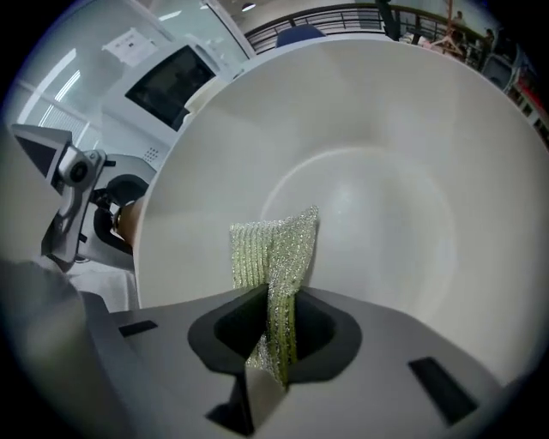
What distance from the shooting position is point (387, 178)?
3.97 inches

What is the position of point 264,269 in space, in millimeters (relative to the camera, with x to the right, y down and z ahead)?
(-12, 46, 115)

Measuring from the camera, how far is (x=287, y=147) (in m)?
0.133

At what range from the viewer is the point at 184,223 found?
0.107 meters

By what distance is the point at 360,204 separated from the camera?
10.8cm

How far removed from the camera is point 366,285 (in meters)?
0.087

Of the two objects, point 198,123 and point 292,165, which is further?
point 292,165

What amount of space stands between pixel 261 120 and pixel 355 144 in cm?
10.2

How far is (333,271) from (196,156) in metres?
0.162

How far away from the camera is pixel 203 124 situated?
9.4 cm

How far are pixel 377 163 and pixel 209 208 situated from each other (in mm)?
175

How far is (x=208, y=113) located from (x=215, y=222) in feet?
0.347

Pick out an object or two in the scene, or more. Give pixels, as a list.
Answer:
- scrubber [275,249]

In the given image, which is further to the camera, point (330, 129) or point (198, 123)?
point (330, 129)

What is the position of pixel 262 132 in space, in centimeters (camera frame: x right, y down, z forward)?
(-1.7, -9.2, 12.1)

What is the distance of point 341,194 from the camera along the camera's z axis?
118mm

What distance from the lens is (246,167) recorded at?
130mm
